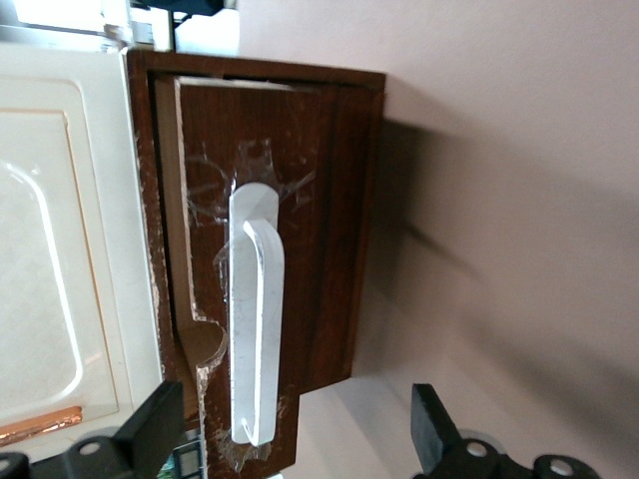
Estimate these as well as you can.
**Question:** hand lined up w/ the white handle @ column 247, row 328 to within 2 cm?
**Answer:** No

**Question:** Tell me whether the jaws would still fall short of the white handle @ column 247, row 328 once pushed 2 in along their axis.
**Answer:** Yes

